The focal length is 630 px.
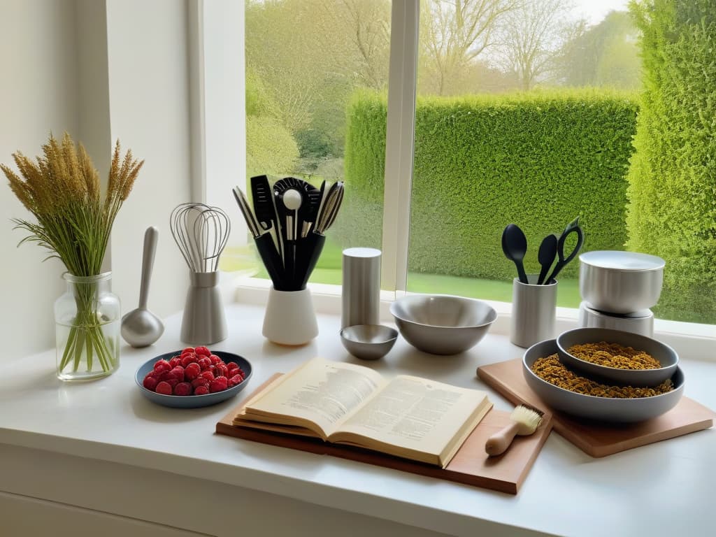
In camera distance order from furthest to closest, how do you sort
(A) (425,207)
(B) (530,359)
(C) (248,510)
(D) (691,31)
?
1. (A) (425,207)
2. (D) (691,31)
3. (B) (530,359)
4. (C) (248,510)

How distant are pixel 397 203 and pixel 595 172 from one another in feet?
1.64

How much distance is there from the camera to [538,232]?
5.42 feet

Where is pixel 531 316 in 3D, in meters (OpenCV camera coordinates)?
(0.39, 0.11, 1.40)

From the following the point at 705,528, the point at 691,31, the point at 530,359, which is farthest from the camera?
the point at 691,31

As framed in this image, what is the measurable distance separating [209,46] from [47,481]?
1.15 metres

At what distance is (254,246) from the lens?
186cm

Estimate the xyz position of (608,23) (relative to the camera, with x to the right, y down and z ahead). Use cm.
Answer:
(60, -59, 150)

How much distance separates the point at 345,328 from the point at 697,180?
897mm

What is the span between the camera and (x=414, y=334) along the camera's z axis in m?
1.32

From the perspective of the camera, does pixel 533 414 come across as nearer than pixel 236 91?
Yes

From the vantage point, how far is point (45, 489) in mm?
1019

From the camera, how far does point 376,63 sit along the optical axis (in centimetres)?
164

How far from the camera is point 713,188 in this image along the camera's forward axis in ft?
4.83

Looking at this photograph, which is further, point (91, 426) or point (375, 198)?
point (375, 198)

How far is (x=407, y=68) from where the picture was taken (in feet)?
5.18

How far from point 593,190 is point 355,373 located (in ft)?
2.74

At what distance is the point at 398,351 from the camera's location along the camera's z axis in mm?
1397

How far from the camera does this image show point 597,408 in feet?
3.15

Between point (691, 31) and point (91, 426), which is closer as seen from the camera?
point (91, 426)

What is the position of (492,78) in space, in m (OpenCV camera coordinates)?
(0.34, -0.49, 1.61)

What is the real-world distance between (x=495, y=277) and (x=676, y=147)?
537 millimetres

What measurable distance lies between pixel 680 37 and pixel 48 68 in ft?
4.57
